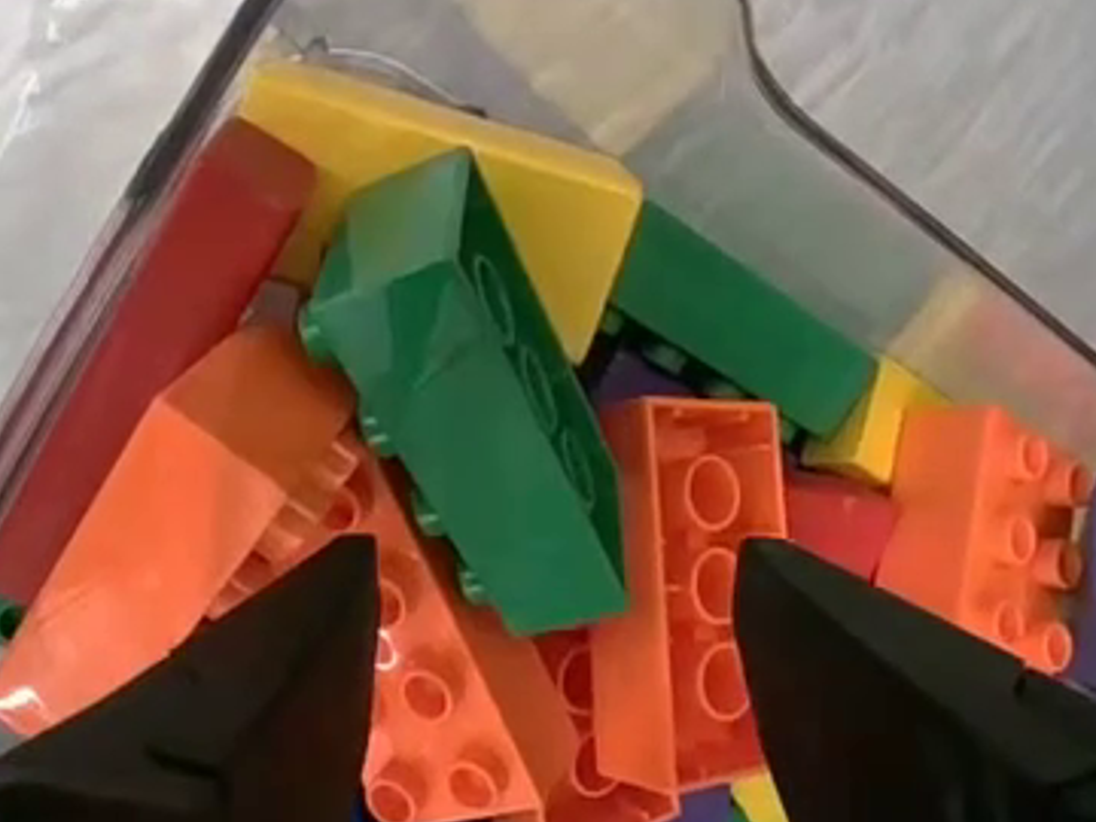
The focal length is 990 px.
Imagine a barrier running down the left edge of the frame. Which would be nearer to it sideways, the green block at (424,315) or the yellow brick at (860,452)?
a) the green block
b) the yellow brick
a
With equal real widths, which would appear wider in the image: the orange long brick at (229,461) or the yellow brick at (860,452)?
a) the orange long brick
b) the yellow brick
a
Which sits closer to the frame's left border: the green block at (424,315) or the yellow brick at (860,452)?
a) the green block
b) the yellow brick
a
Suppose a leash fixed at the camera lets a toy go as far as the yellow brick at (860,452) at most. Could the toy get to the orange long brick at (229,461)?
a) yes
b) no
a
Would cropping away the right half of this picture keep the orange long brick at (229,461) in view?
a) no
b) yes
b
